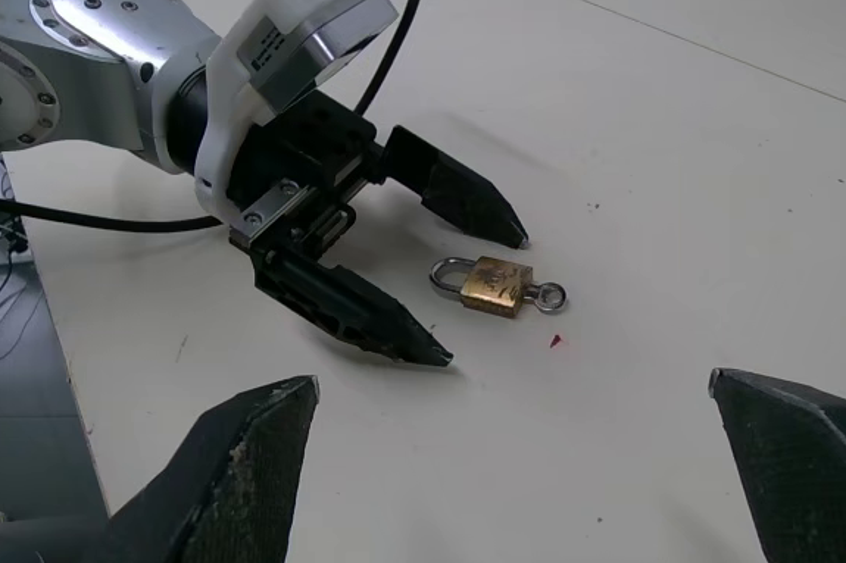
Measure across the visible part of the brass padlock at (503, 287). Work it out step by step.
Real size ~ 5.8 cm
Edge pixels: (431, 271), (565, 302)
Size in pixels = sqrt((565 - 431)**2 + (302 - 271)**2) = 138 px
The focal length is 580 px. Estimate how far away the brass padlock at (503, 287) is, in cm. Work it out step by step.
Depth = focal length * real size / size in pixels = 580 * 5.8 / 138 = 24.4 cm
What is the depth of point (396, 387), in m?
0.213
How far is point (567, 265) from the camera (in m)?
0.242
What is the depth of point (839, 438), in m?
0.069
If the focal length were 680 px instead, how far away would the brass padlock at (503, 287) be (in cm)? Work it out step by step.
Depth = focal length * real size / size in pixels = 680 * 5.8 / 138 = 28.6 cm
